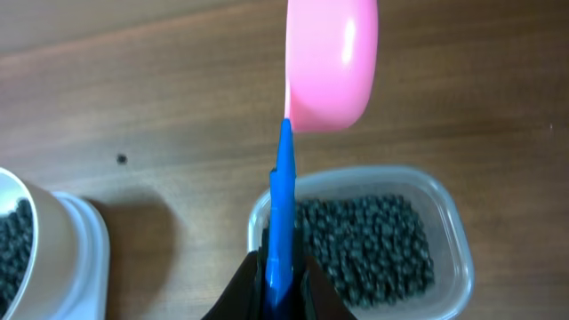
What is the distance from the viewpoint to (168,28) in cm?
41.2

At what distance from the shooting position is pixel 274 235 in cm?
8.1

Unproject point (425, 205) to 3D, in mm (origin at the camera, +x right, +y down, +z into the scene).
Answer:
(119, 38, 238)

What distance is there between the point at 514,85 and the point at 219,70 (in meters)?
0.341

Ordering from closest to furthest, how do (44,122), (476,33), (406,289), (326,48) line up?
1. (326,48)
2. (406,289)
3. (476,33)
4. (44,122)

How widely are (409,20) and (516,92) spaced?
0.475 ft

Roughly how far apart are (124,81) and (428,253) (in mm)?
417

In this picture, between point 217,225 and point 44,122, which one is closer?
point 217,225

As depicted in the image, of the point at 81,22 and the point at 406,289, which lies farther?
the point at 81,22

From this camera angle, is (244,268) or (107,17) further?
(107,17)

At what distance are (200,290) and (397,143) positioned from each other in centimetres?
25.6

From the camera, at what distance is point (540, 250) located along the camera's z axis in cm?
25.6

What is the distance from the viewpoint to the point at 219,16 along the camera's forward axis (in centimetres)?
40.4

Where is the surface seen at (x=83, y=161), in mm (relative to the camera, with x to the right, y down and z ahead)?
(-253, 2, 364)

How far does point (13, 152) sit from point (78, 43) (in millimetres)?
182

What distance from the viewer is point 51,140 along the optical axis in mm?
383

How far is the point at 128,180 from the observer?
1.131 ft

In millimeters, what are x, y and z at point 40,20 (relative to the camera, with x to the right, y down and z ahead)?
(-342, -198, 405)

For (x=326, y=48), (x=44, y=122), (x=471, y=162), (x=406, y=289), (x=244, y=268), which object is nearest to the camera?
(x=244, y=268)

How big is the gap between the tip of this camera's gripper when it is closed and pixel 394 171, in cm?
16.0

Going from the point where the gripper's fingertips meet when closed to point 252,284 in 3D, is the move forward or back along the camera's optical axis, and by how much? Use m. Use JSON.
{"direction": "back", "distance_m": 0.026}

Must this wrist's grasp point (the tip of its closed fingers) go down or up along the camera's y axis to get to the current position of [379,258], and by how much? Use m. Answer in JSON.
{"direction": "down", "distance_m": 0.051}

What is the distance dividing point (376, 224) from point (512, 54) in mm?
252

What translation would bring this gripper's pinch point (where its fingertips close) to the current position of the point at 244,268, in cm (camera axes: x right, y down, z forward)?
(-1.0, -0.5, -1.7)

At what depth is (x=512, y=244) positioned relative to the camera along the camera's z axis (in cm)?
26.1

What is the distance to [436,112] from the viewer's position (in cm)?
31.1

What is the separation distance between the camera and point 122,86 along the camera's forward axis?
39.2 cm
